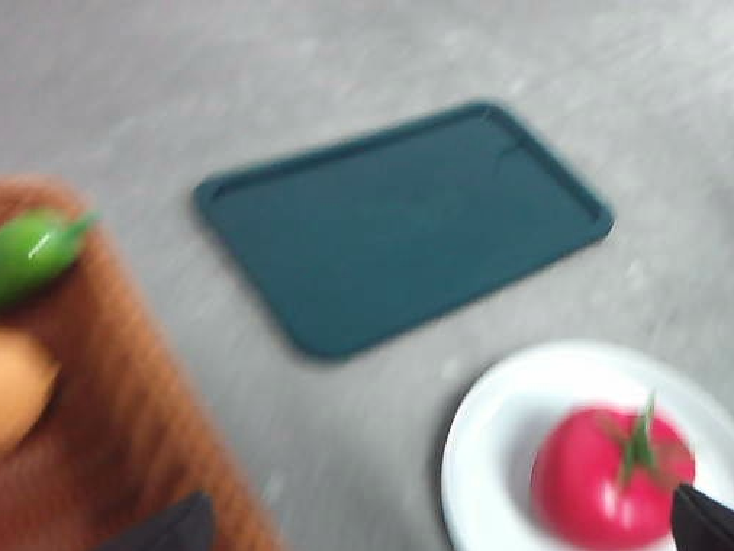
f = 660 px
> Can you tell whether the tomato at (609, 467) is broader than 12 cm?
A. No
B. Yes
A
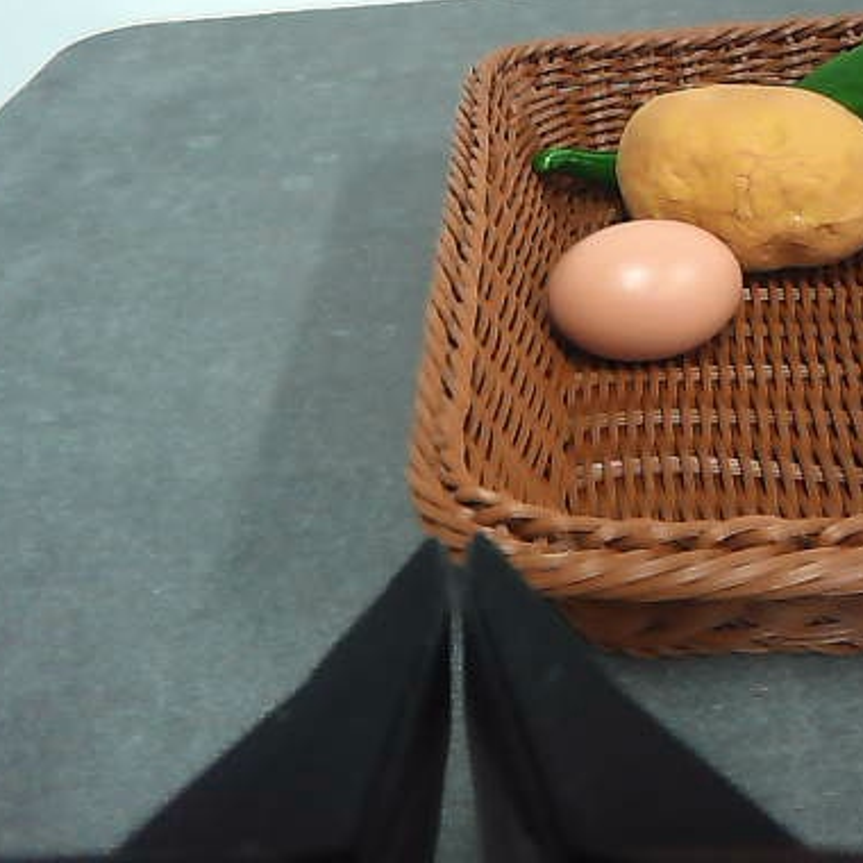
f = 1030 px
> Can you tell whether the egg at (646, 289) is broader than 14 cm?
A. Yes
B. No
B
